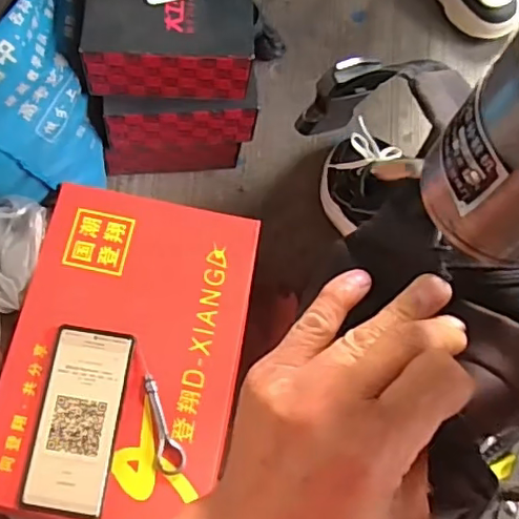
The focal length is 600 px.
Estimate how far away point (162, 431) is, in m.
0.538
